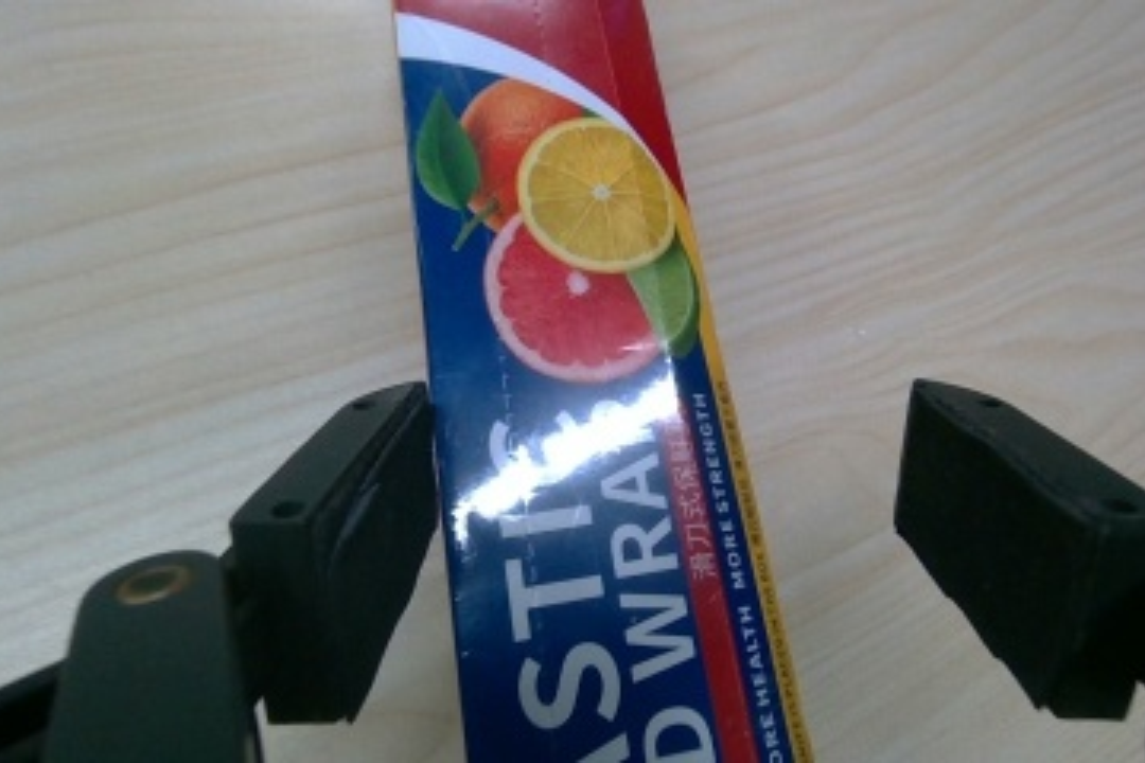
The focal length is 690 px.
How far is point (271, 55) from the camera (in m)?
0.178
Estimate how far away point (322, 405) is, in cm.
15.2
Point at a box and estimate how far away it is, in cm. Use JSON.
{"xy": [621, 650], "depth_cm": 8.0}
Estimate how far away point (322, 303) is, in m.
0.160
